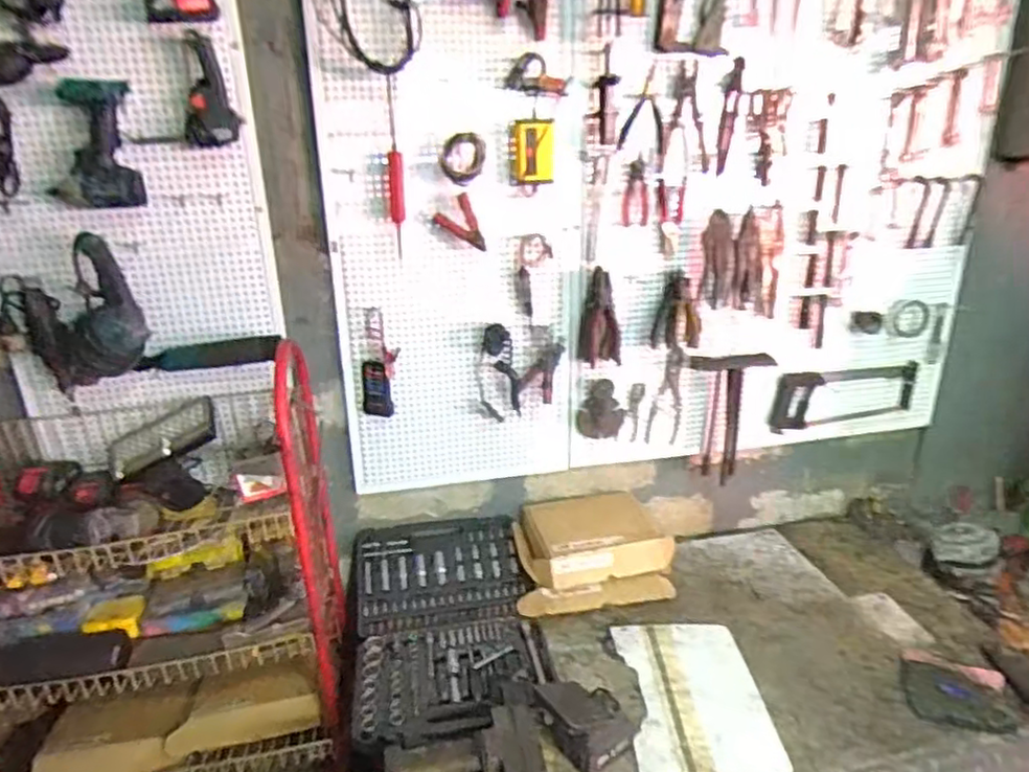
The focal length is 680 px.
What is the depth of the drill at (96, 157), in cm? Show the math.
Endpoints: (96, 79), (96, 209)
Real size ≈ 21.0 cm
Size in pixels = 209 - 79 = 130 px
Distance = focal length × real size / size in pixels = 680 × 21.0 / 130 = 109.8 cm
